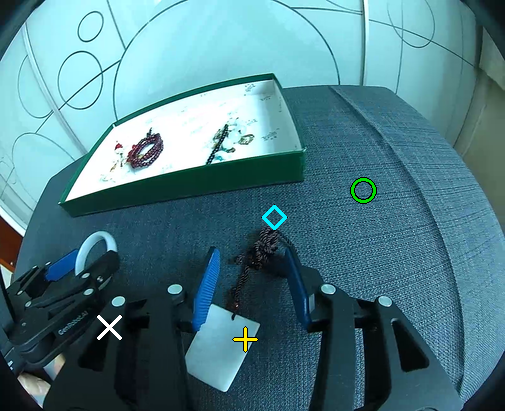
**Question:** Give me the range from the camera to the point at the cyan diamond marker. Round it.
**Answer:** 15cm

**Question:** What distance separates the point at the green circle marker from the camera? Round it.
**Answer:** 15cm

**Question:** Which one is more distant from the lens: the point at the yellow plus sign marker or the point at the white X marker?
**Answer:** the point at the yellow plus sign marker

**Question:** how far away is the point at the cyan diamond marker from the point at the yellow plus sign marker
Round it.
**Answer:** 9cm

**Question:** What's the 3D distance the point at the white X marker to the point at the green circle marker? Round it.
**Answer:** 19cm

